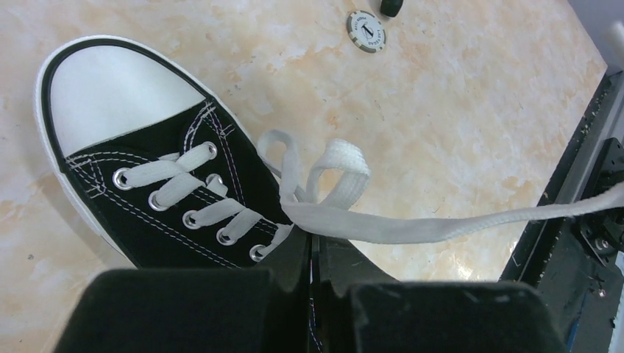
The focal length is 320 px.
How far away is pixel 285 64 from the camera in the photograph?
0.773 feet

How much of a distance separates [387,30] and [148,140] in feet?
0.784

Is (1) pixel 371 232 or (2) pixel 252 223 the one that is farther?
(2) pixel 252 223

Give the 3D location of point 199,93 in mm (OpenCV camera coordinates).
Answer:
(-63, -44, 169)

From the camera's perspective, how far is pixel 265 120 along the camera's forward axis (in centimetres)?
21.8

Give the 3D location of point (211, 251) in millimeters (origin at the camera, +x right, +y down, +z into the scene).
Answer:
(-49, 35, 148)

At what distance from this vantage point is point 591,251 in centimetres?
35.6

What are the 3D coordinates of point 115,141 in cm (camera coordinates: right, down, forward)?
(-8.9, -1.5, 13.8)

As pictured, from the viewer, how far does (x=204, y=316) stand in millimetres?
31

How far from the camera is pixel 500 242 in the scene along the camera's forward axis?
0.995 feet

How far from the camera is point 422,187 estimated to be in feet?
0.892

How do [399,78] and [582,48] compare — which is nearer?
[399,78]

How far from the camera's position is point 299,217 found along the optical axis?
0.116 meters

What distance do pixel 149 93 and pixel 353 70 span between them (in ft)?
0.543

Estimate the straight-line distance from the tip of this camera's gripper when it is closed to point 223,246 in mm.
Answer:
46

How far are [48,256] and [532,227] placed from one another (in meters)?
0.404

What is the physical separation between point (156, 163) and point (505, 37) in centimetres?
42.9

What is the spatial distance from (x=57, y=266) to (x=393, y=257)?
20.5cm

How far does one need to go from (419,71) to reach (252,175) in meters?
0.209

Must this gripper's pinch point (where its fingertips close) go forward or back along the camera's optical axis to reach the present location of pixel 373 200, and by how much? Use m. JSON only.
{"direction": "forward", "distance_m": 0.096}

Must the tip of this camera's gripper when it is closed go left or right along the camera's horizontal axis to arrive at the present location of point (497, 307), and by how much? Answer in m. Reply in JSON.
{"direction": "right", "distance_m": 0.018}

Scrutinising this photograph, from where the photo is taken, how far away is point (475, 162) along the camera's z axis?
31.1 cm

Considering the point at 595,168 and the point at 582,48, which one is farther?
the point at 582,48

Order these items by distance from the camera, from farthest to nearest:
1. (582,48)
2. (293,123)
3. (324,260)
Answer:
(582,48), (293,123), (324,260)

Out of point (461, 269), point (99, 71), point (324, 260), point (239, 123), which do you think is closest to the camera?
point (324, 260)

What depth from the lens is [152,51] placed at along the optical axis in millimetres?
161

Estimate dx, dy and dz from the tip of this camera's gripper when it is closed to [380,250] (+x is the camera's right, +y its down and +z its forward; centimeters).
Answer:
(4.8, 3.6, 8.9)
